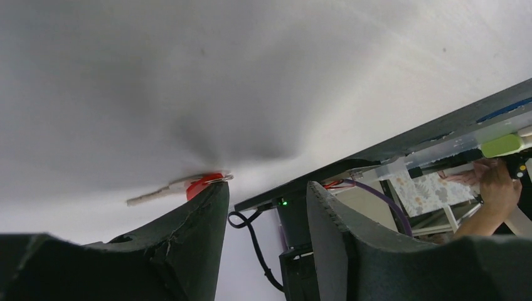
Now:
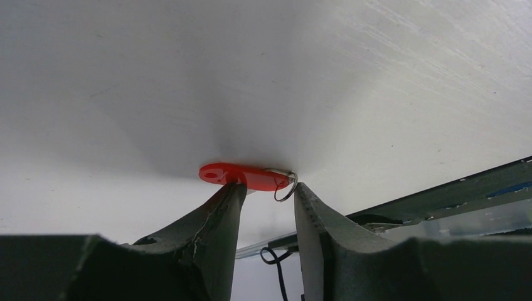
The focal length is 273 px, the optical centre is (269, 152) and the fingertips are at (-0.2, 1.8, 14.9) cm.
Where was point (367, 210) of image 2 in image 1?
[348, 157]
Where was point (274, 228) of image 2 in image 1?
[240, 191]
